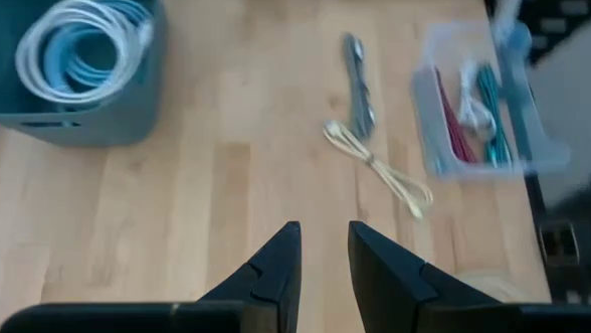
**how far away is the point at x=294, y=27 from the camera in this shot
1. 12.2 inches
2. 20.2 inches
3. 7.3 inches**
2

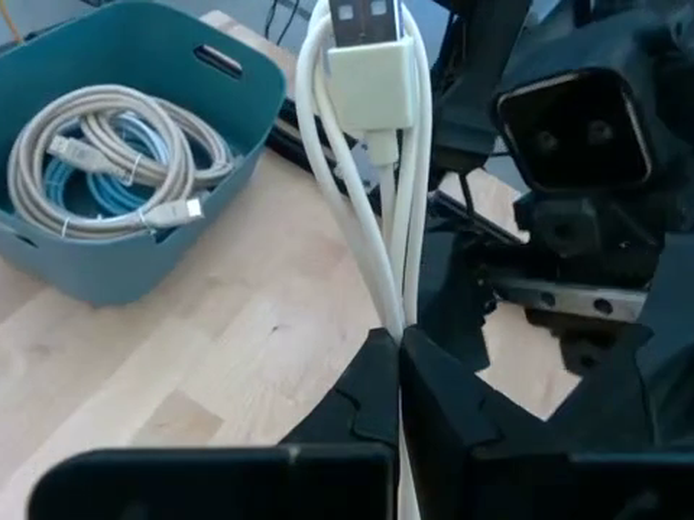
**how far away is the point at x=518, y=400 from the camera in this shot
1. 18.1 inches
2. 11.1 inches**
1

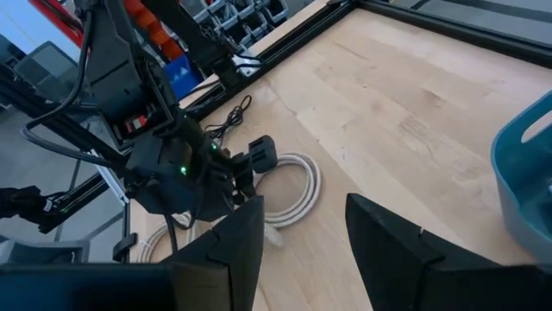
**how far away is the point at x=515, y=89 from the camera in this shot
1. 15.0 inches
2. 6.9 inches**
1

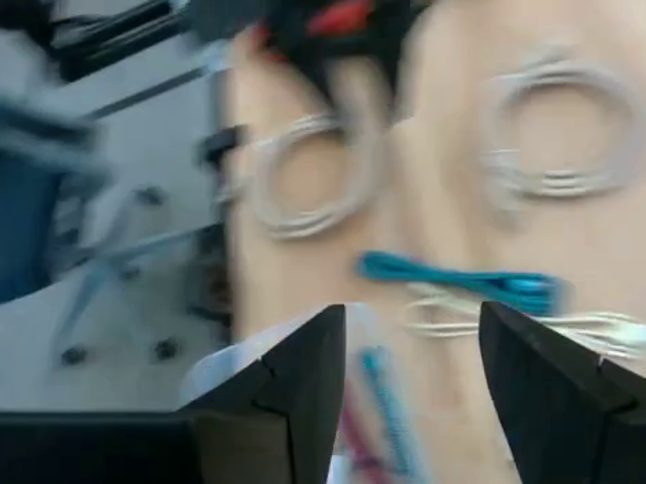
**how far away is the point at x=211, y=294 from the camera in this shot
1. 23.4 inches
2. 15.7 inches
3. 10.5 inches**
2

